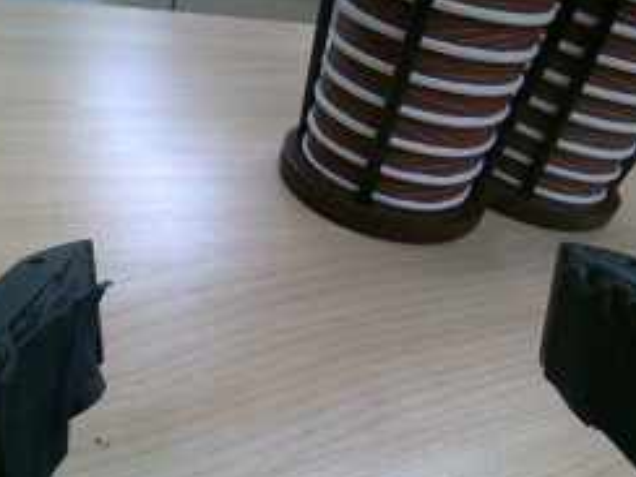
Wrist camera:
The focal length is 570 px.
The z-distance from the camera to the spot at pixel (478, 431) is 7.1 inches.
The z-distance from the camera to the spot at pixel (327, 379) is 7.2 inches.
The z-distance from the camera to the spot at pixel (342, 290) is 8.8 inches.
The z-distance from the camera to the spot at pixel (626, 9) is 10.3 inches.
The z-distance from the camera to the spot at pixel (136, 152) is 10.7 inches.
The z-distance from the camera to the spot at pixel (413, 24) is 8.5 inches.
